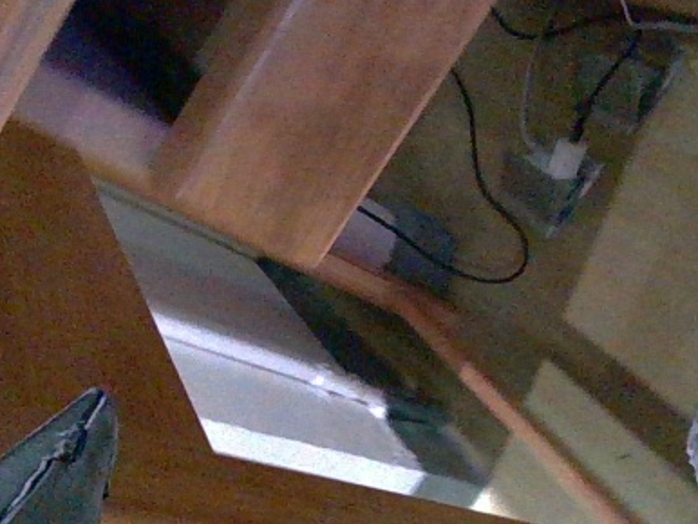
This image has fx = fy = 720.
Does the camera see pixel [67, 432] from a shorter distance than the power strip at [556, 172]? Yes
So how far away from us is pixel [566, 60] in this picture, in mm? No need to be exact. Roughly 1038 mm
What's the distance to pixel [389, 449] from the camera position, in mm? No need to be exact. Roughly 801 mm
